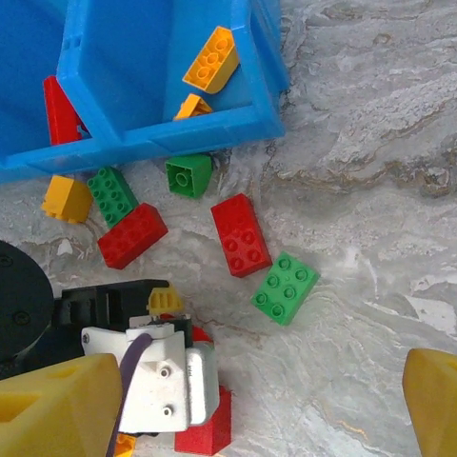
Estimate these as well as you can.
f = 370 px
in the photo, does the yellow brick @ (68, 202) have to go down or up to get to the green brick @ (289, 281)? down
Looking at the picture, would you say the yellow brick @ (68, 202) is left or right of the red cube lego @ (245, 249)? left
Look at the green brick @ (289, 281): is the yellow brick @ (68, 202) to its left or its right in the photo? left
